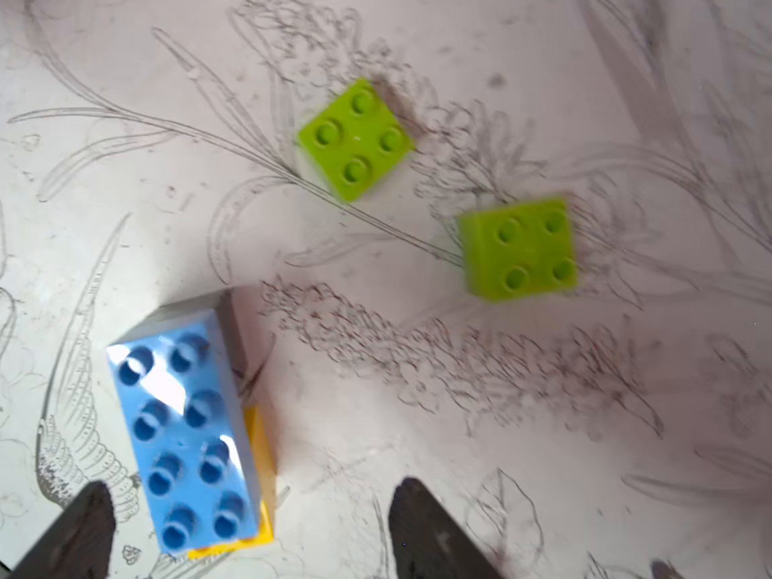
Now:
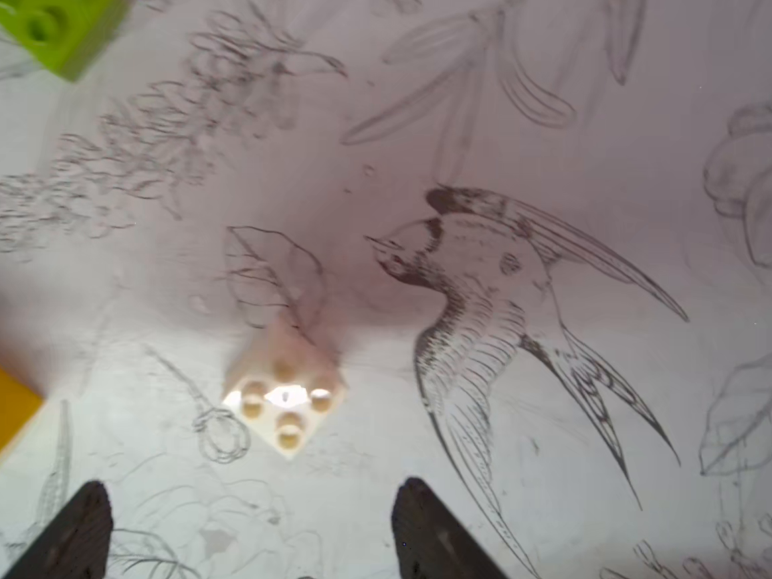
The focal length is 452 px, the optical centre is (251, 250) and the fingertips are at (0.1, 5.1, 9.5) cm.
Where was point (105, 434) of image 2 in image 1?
[297, 534]
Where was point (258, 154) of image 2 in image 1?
[559, 438]
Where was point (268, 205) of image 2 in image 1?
[538, 477]
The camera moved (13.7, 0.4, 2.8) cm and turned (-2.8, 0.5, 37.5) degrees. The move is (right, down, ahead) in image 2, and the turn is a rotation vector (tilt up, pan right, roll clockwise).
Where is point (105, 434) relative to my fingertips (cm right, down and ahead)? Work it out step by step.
In image 1: (297, 534)
Lens distortion: small
With the camera's turn undone = (297, 534) rotated by (2.8, -0.5, -37.5) degrees = (444, 423)
Disparity in x = 444 - 105 = 339 px
Pixels from centre = 444 - 251 = 193 px
Depth = (focal length * move right - pixels from centre * move ahead) / disparity = (452 * 13.7 - 193 * 2.8) / 339 = (6192.4 - 540.4) / 339 = 5652 / 339 = 16.7 cm
Right of the camera: about -5.4 cm
Down from the camera: about 6.4 cm
Offset = (right, down, depth) - fingertips = (-5.4, 6.4, 16.7) - (0.1, 5.1, 9.5) = (-5.5, 1.3, 7.2) cm
Would closing now pinch that exact spot? no
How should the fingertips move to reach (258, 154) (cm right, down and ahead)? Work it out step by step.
In image 1: (559, 438)
Lens distortion: small
With the camera's turn undone = (559, 438) rotated by (2.8, -0.5, -37.5) degrees = (594, 193)
Disparity in x = 594 - 258 = 336 px
Pixels from centre = 594 - 251 = 343 px
Depth = (focal length * move right - pixels from centre * move ahead) / disparity = (452 * 13.7 - 343 * 2.8) / 336 = (6192.4 - 960.4) / 336 = 5232 / 336 = 15.6 cm
Right of the camera: about 0.2 cm
Down from the camera: about -3.1 cm
Offset = (right, down, depth) - fingertips = (0.2, -3.1, 15.6) - (0.1, 5.1, 9.5) = (0.1, -8.2, 6.1) cm
Would closing now pinch that exact spot? no
